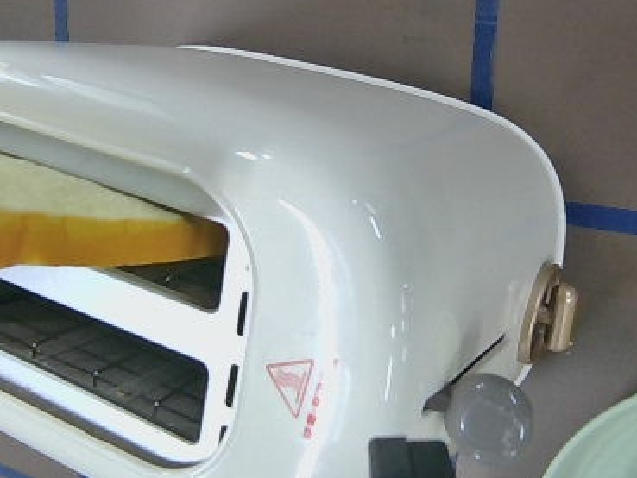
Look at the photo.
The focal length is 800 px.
The camera sees the spot at (372, 176) at a depth of 0.205 m.
The spot at (64, 473) is more remote from the camera than the spot at (213, 332) by 0.314 m.
Seen from the camera, the spot at (28, 163) lies at a depth of 0.244 m.
